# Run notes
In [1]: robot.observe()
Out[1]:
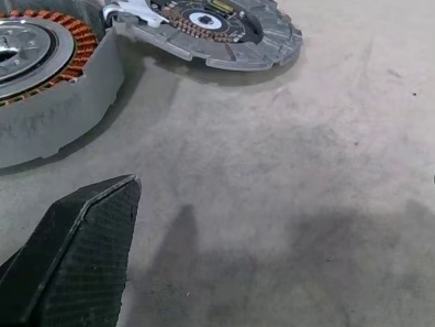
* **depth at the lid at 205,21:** 20 cm.
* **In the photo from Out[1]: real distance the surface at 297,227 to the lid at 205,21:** 11 cm.
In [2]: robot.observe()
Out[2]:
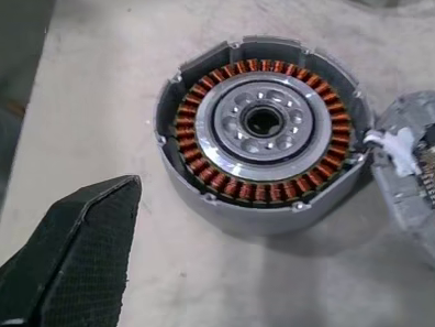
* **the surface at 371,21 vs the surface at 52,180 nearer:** The surface at 52,180.
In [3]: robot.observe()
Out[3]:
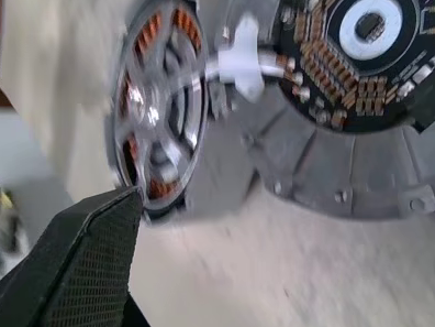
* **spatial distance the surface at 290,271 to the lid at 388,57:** 8 cm.
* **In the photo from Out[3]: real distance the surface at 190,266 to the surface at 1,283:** 14 cm.
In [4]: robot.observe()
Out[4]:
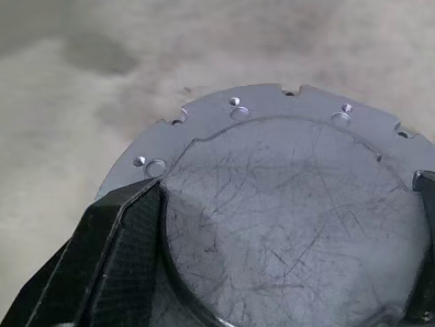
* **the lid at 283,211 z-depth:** 10 cm.
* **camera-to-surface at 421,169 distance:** 10 cm.
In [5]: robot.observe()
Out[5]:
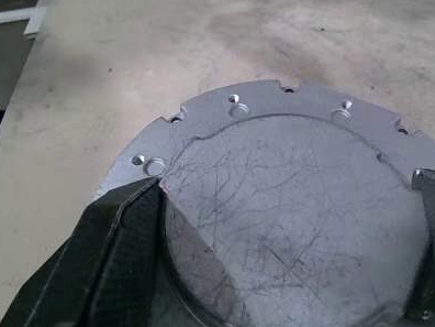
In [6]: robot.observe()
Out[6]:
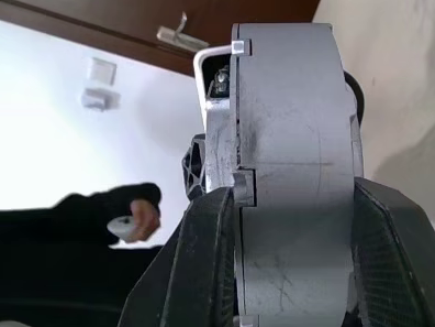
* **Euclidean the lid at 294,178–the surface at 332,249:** 2 cm.
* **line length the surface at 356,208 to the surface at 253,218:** 2 cm.
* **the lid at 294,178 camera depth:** 9 cm.
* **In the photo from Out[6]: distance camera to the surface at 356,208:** 9 cm.
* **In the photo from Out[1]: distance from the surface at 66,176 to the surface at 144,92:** 5 cm.
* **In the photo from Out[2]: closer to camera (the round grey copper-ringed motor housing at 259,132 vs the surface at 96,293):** The surface at 96,293.
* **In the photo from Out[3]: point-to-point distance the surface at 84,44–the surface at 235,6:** 23 cm.
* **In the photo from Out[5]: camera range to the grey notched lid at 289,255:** 9 cm.
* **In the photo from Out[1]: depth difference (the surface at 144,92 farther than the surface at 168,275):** 6 cm.
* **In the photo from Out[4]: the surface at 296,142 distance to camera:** 11 cm.
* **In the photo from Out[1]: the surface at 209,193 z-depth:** 15 cm.
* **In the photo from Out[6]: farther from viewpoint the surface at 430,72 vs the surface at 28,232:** The surface at 28,232.
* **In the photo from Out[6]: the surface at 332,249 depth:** 10 cm.
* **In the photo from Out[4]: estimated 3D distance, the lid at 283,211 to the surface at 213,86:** 10 cm.
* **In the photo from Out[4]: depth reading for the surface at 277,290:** 9 cm.
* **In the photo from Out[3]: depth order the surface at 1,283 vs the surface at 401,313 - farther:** The surface at 401,313.
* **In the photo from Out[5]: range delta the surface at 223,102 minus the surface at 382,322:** 4 cm.
